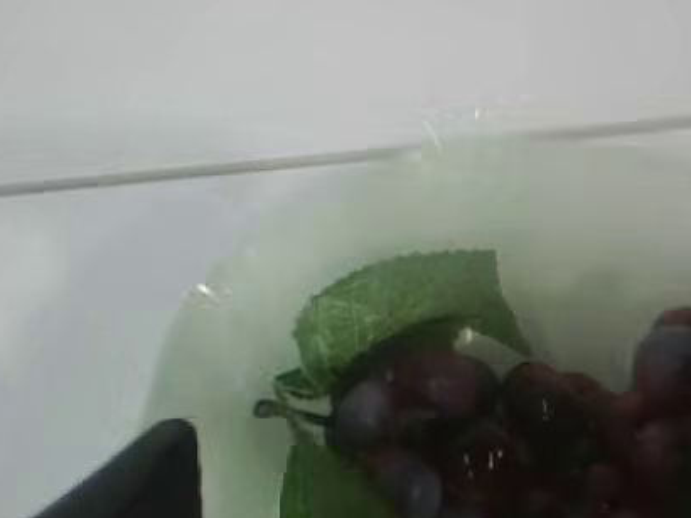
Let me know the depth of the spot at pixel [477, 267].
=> It's roughly 22.7 centimetres from the lens.
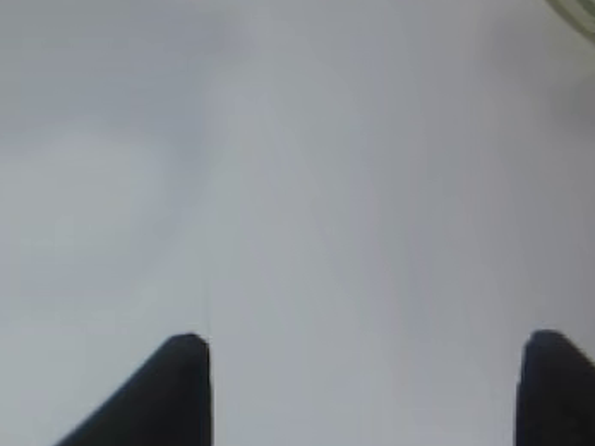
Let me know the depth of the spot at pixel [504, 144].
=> It's roughly 29.5 centimetres from the lens.
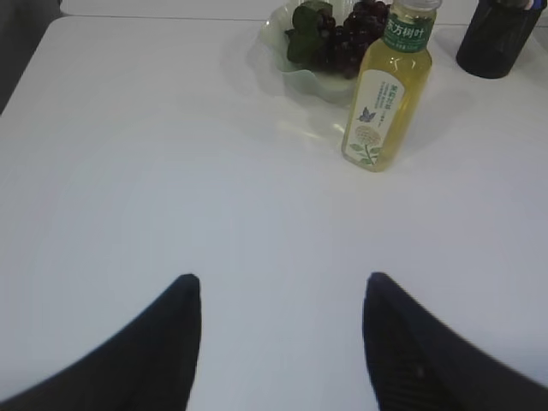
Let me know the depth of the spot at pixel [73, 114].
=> It's roughly 50.3 centimetres from the lens.
